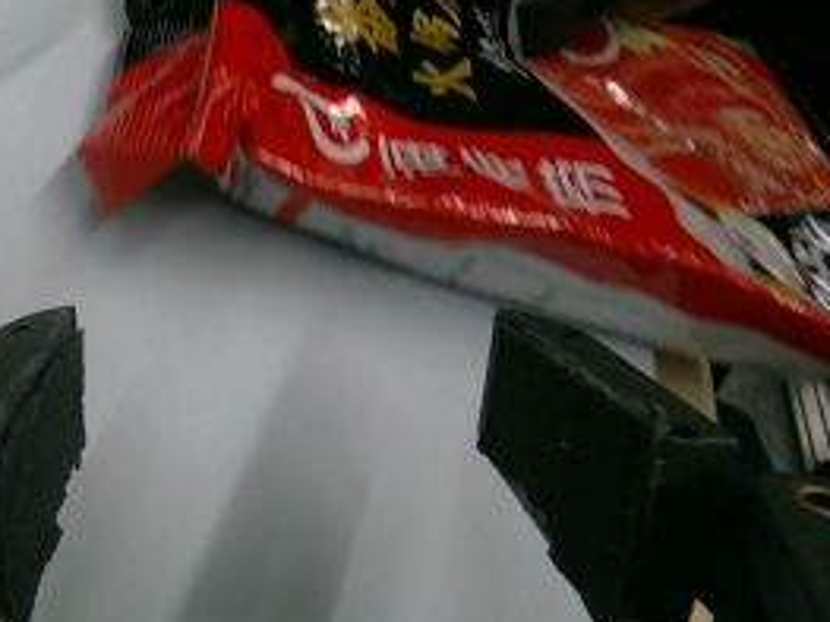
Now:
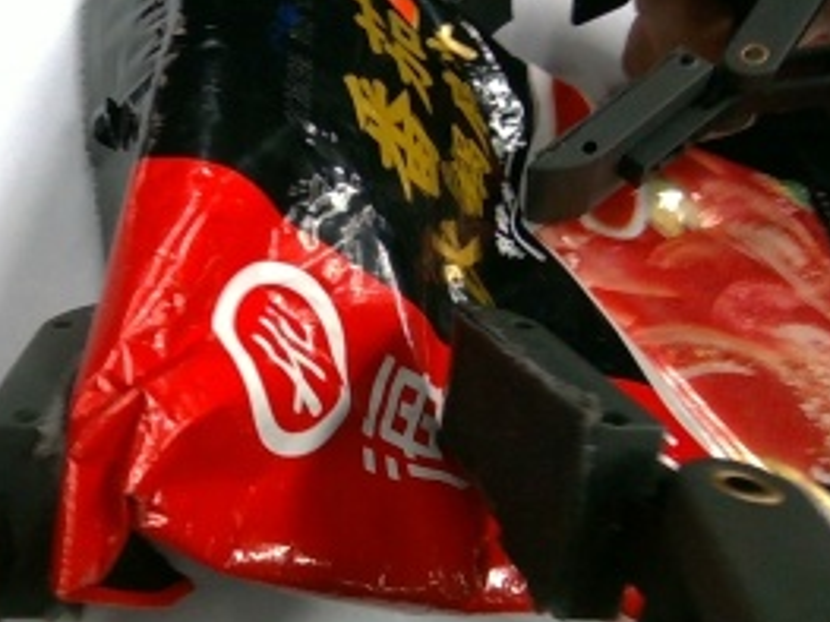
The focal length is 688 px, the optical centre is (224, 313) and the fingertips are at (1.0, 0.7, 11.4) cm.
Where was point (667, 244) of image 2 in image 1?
[631, 64]
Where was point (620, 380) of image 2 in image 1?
[576, 138]
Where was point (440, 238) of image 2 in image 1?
[419, 72]
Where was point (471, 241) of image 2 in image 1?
[457, 64]
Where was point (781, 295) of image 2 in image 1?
[722, 91]
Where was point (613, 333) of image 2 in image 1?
[581, 120]
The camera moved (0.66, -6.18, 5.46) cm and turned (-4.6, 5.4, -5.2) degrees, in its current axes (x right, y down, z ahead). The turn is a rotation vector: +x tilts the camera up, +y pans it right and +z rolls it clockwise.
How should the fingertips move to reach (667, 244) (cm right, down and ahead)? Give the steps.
In image 1: (631, 64)
Lens distortion: small
Without the rotation = (631, 64) rotated by (4.6, -5.4, 5.2) degrees = (581, 49)
Disparity in y = 49 - 244 = -195 px
Pixels from centre = 49 - 313 = -264 px
Depth = (focal length × move down - pixels from centre × move ahead) / disparity = (688 × (-6.18) - (-264) × 5.46) / (-195) = (-4251.84 - (-1441.44)) / (-195) = -2810.4 / (-195) = 14.4 cm
Right of the camera = (x - centre x) × depth / focal length = (667 - 224) × 14.4 / 688 = 9.3 cm
Down from the camera = (y - centre y) × depth / focal length = (244 - 313) × 14.4 / 688 = -1.4 cm
From the fingertips = (right, down, depth) - fingertips = (9.3, -1.4, 14.4) - (1.0, 0.7, 11.4) = (8.3, -2.1, 3.0) cm
Would closing now pinch that exact spot? no
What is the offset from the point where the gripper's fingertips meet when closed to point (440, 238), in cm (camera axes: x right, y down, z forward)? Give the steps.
In image 1: (419, 72)
Lens distortion: small
Without the rotation = (419, 72) rotated by (4.6, -5.4, 5.2) degrees = (379, 31)
Disparity in y = 31 - 238 = -207 px
Pixels from centre = 31 - 313 = -282 px
Depth = (focal length × move down - pixels from centre × move ahead) / disparity = (688 × (-6.18) - (-282) × 5.46) / (-207) = (-4251.84 - (-1539.72)) / (-207) = -2712.12 / (-207) = 13.1 cm
Right of the camera = (x - centre x) × depth / focal length = (440 - 224) × 13.1 / 688 = 4.1 cm
Down from the camera = (y - centre y) × depth / focal length = (238 - 313) × 13.1 / 688 = -1.4 cm
From the fingertips = (right, down, depth) - fingertips = (4.1, -1.4, 13.1) - (1.0, 0.7, 11.4) = (3.1, -2.1, 1.7) cm
Would closing now pinch that exact spot? no
